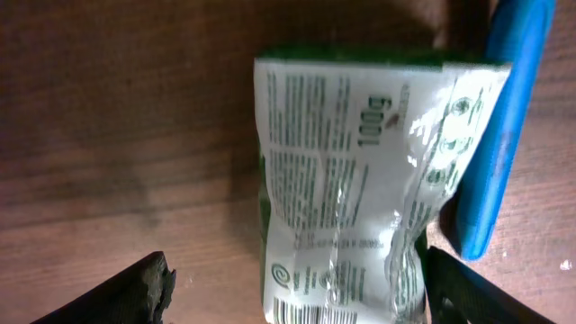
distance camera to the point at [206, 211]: 10.9 centimetres
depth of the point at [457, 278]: 7.7 centimetres
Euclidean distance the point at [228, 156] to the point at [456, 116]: 6.8 centimetres
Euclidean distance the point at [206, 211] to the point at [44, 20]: 7.6 centimetres
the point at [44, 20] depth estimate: 8.3 centimetres
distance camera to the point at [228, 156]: 10.0 centimetres
